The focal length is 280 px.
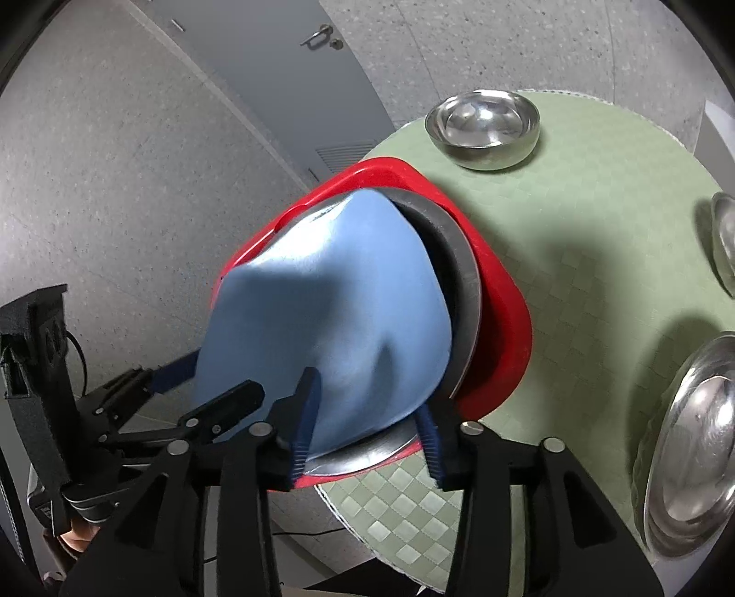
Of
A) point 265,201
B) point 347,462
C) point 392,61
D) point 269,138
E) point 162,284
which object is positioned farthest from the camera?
point 265,201

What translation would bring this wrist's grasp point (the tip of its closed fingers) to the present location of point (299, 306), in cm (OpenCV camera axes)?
(-3.6, -3.5, 2.2)

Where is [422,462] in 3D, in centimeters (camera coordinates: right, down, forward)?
(3.9, 10.7, 16.4)

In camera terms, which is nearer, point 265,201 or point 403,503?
point 403,503

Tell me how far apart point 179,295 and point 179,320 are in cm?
15.4

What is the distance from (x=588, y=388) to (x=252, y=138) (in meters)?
1.87

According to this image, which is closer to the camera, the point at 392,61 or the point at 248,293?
the point at 248,293

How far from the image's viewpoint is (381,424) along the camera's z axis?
0.10 m

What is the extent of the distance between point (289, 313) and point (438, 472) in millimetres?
113

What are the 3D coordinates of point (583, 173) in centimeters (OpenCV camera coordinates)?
(21.3, -12.5, 18.9)

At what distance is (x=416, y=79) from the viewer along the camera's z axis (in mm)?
708

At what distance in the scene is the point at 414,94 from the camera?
779 mm

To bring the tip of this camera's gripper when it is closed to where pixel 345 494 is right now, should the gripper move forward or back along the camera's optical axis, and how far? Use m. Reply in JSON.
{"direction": "forward", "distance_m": 0.047}

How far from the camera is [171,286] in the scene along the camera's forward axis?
132.3cm

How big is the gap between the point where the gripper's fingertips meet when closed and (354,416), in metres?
0.02

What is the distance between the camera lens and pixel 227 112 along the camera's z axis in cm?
122.1

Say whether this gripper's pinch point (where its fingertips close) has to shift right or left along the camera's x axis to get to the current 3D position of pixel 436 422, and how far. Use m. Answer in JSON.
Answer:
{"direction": "right", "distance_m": 0.022}

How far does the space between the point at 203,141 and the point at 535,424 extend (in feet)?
5.73

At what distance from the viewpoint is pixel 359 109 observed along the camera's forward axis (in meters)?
1.02

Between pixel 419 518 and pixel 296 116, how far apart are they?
5.216 ft

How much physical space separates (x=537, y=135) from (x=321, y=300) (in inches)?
9.56

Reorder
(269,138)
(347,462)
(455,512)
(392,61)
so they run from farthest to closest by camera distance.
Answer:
(269,138)
(392,61)
(455,512)
(347,462)

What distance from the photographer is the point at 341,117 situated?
1116 mm

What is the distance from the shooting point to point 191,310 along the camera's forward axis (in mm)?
1470

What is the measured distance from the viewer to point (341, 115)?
1106 millimetres

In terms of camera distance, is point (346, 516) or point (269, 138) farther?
point (269, 138)

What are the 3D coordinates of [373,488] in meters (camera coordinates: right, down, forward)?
(0.007, 0.133, 0.170)
